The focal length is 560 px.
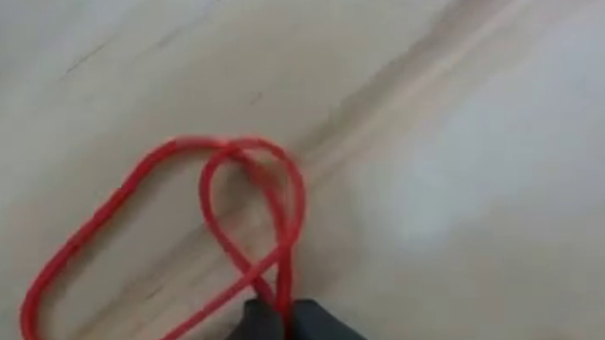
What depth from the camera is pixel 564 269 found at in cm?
11.2

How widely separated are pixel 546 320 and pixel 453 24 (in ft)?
0.20

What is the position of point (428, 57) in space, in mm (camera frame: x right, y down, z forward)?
(24, -21, 113)

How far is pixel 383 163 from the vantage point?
11.2 centimetres

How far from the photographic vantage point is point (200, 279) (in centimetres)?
11.1

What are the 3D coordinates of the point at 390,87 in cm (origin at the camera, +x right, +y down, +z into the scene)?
(1.7, -1.6, 11.3)

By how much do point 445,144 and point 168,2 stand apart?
0.06 meters

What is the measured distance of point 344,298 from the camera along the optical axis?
0.11 meters

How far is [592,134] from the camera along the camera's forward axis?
0.11 metres

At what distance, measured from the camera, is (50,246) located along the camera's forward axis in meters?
0.11

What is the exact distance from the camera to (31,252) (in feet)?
0.36

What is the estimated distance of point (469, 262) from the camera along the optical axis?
0.366 feet

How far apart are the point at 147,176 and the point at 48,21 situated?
0.126ft

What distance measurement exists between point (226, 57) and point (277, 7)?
0.01 meters
